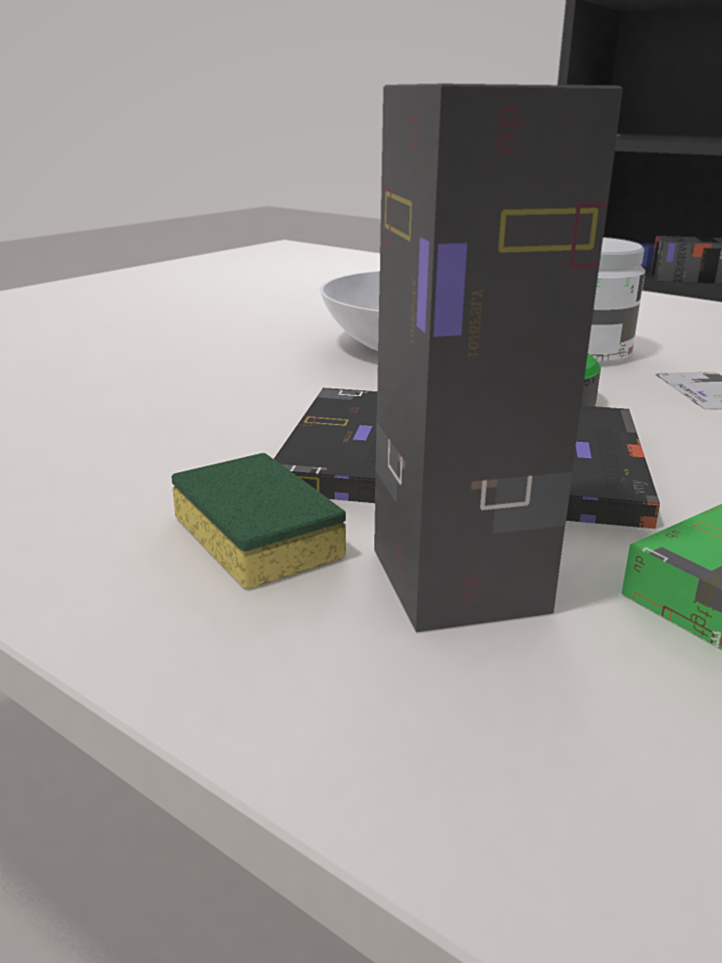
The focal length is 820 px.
**Question:** Work out how far the card seen at 698,386 is from the camera's viewpoint.
**Answer:** ~65.6 centimeters

**Question:** Camera distance of the sponge seen at 258,518?
**Answer:** ~39.1 centimeters

**Question:** Determine the length of the box seen at 484,338.
**Answer:** ~21.1 centimeters

